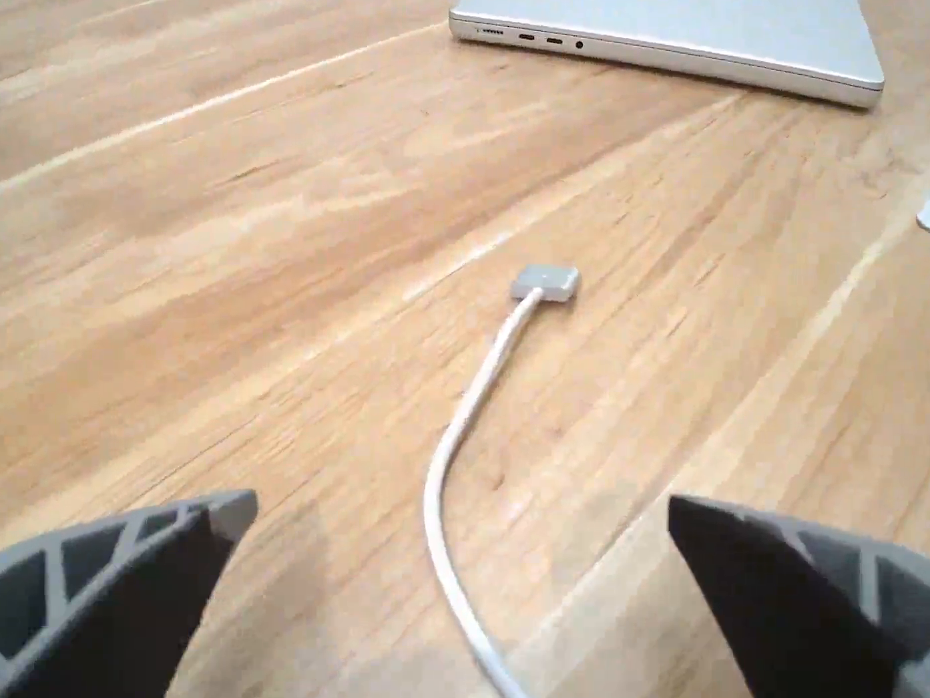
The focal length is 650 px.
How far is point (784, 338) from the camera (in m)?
0.182
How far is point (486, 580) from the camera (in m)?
0.131
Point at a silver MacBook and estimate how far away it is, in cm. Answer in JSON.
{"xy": [700, 0], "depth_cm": 35.7}
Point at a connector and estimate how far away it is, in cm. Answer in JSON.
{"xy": [557, 280], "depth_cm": 18.9}
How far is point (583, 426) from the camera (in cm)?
16.0
